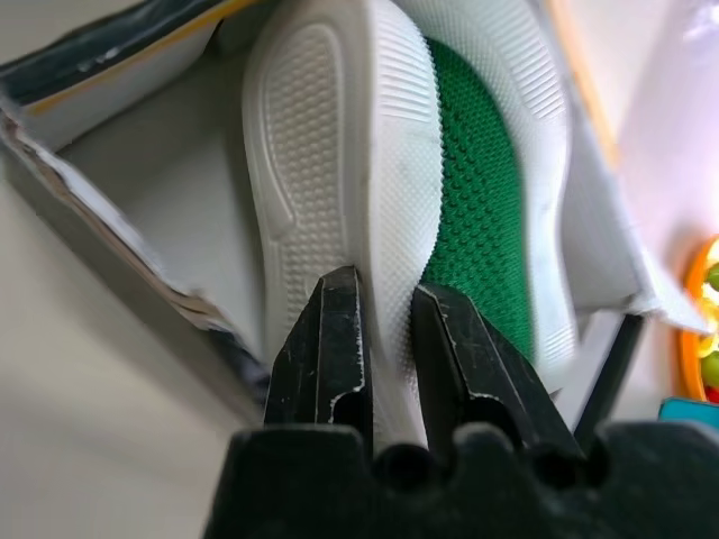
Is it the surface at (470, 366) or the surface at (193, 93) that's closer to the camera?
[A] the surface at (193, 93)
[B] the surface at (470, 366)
[B] the surface at (470, 366)
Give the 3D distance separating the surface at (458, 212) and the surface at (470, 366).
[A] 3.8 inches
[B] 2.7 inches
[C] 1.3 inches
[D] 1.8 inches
[D] 1.8 inches
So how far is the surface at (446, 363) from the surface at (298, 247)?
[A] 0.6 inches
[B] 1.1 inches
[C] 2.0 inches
[C] 2.0 inches
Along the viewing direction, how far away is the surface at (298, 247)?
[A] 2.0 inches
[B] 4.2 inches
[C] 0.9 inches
[B] 4.2 inches
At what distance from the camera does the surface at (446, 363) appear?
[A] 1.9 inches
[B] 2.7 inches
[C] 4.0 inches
[B] 2.7 inches
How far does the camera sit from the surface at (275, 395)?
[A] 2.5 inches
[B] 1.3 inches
[A] 2.5 inches
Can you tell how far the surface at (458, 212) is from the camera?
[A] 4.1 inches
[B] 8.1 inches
[A] 4.1 inches
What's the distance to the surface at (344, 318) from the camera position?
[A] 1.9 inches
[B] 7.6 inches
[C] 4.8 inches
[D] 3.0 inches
[D] 3.0 inches
